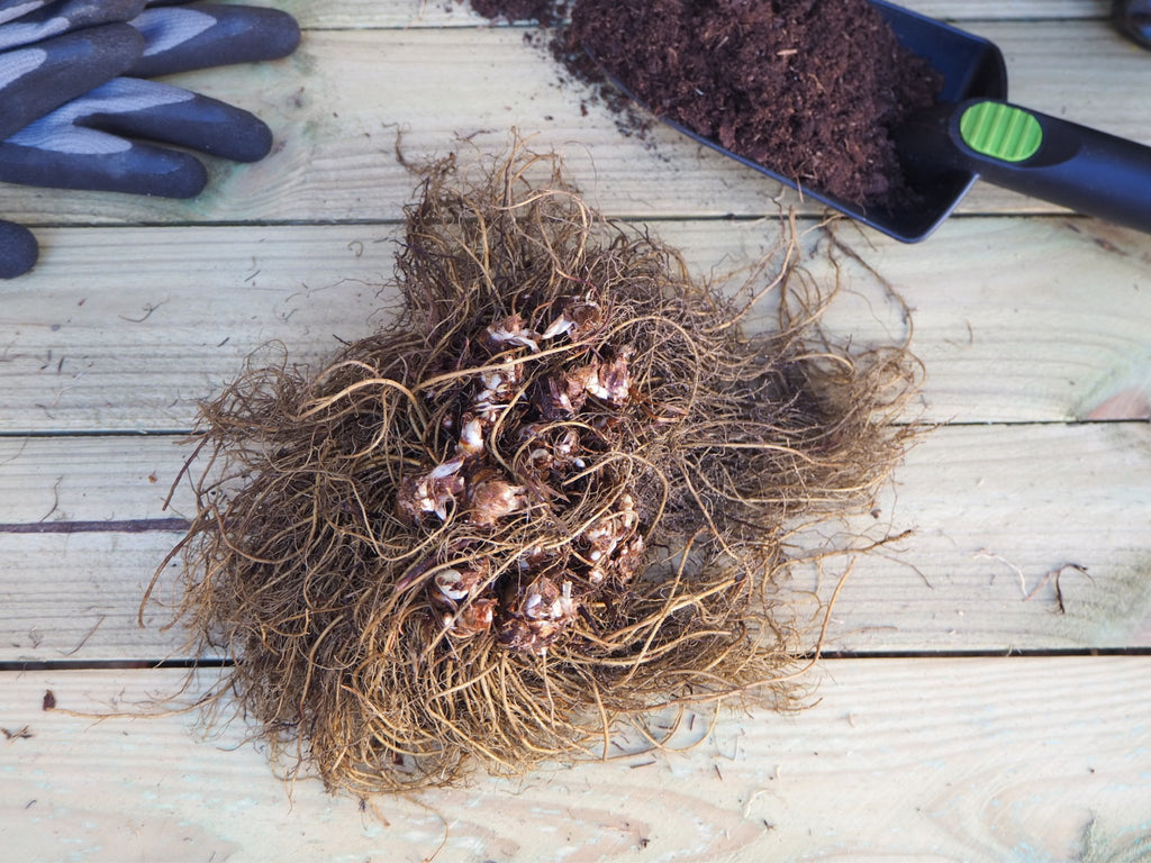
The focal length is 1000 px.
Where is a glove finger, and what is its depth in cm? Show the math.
Location: (172, 117)
Endpoints: (61, 108), (271, 138)
Size in pixels = √((271 - 61)² + (138 - 108)²) = 212 px
Actual size ≈ 9.5 cm
Depth = focal length × actual size / size in pixels = 1000 × 9.5 / 212 = 44.8 cm
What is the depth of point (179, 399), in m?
0.46
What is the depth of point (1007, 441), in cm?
46.4
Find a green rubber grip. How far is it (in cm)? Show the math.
Location: (1000, 132)
Endpoints: (959, 120), (1042, 143)
Size in pixels = √((1042 - 959)² + (143 - 120)²) = 86 px
Actual size ≈ 3.6 cm
Depth = focal length × actual size / size in pixels = 1000 × 3.6 / 86 = 41.9 cm
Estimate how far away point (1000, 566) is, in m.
0.46
